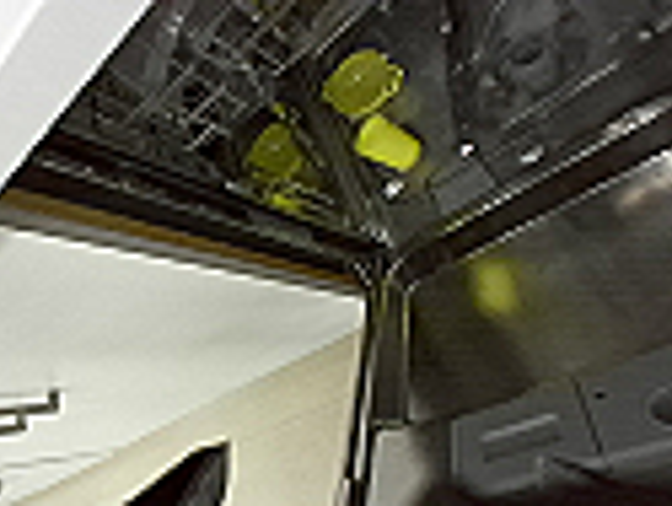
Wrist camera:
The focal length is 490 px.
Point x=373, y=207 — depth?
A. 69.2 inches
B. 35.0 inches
B
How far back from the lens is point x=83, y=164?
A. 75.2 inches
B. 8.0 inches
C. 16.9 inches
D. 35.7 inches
C
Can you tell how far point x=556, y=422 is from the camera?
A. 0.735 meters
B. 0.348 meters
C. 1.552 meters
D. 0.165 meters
B
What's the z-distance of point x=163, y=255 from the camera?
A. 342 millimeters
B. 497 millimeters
B
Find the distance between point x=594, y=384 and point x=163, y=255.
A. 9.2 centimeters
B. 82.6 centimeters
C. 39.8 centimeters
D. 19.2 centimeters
C
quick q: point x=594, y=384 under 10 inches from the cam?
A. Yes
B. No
B
